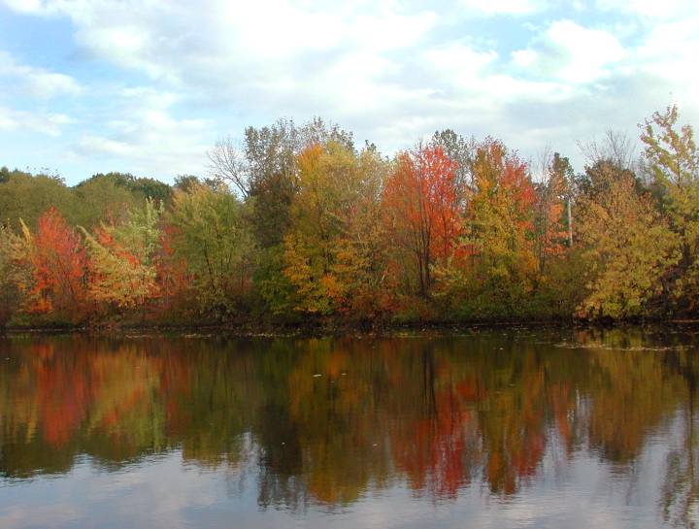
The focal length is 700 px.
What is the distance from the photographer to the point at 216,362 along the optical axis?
26359 mm

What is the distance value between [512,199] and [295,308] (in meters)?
14.9

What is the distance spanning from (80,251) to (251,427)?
51.7 metres

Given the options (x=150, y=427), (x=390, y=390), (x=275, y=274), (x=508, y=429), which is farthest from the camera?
(x=275, y=274)

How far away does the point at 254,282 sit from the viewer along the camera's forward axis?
47.0 metres

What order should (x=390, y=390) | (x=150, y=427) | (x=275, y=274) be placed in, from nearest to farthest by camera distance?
(x=150, y=427) → (x=390, y=390) → (x=275, y=274)

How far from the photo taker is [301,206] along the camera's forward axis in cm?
4438

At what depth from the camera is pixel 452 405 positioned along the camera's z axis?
14.6m

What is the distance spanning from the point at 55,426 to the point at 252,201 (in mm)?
33766

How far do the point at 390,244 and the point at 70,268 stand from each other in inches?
1132

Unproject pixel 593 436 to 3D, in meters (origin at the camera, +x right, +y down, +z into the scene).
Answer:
(3.98, 2.80, 11.34)

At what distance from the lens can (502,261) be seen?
124 ft

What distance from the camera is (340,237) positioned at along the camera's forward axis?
1672 inches

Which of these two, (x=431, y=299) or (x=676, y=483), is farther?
(x=431, y=299)

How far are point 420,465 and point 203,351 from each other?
899 inches

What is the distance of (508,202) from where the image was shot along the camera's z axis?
38.2 m

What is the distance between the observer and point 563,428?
11969 millimetres

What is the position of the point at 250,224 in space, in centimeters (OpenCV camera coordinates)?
(-672, -272, 4744)

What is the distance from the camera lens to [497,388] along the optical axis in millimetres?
16281

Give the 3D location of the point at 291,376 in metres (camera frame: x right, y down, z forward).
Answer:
(-1.74, 3.37, 20.98)

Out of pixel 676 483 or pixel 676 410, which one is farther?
pixel 676 410

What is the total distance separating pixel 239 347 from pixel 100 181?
53044 millimetres

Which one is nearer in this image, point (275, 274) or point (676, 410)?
point (676, 410)
